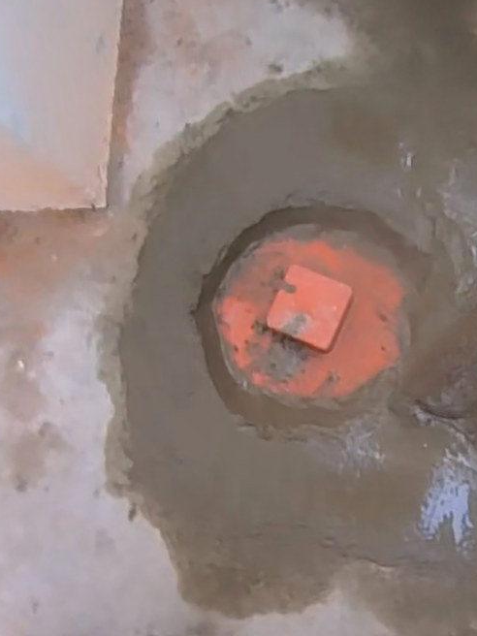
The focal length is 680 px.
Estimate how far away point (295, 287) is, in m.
0.550
